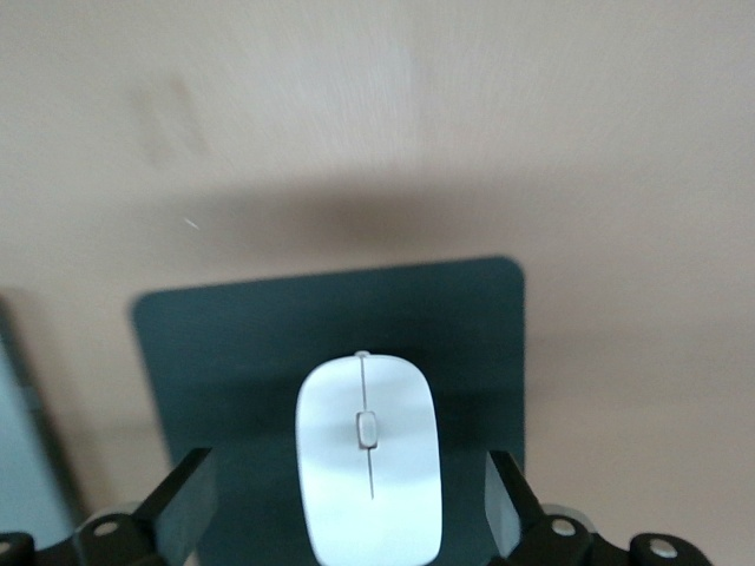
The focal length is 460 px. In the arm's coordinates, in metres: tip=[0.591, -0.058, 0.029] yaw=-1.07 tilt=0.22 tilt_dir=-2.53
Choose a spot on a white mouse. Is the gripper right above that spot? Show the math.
White mouse: at (366, 412)
Going straight down, the gripper lands at: (354, 425)
Error right in the image ≈ 0.005 m
Error up in the image ≈ 0.005 m
Image right, in the arm's axes = (cos(yaw), sin(yaw)) = (cos(-1.07), sin(-1.07)) = (0.480, -0.877)
Image up, in the arm's axes = (-sin(yaw), cos(yaw)) = (0.877, 0.480)
Move = error right × image right + error up × image up = 0.005 × (0.480, -0.877) + 0.005 × (0.877, 0.480) = (0.007, -0.002) m
New position = tip + move = (0.591, -0.058) + (0.007, -0.002) = (0.598, -0.060) m
Distance to move = √(0.007² + (-0.002)²) = 0.007 m
Lined up (within 0.02 m)? 0.007 < 0.02, so yes
